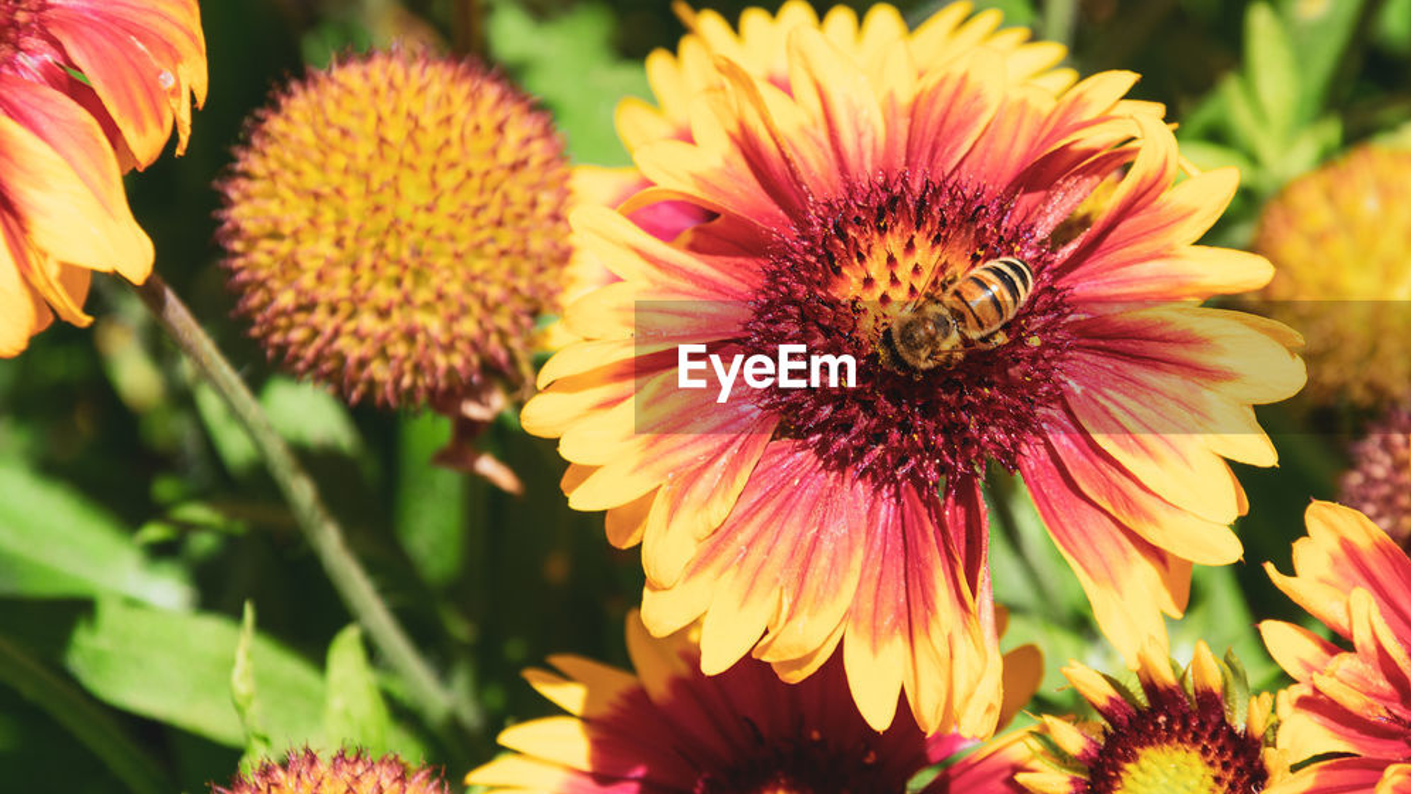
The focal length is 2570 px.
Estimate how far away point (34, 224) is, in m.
0.205
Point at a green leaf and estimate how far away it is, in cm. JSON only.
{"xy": [191, 672], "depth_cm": 24.8}
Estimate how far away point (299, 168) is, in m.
0.230
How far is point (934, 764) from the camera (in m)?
0.237
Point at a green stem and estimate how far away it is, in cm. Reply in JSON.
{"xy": [306, 511], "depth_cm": 23.6}
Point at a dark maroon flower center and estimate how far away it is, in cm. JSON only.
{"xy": [860, 312], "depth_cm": 22.2}
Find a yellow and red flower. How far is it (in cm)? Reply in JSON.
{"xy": [898, 434], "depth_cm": 22.1}
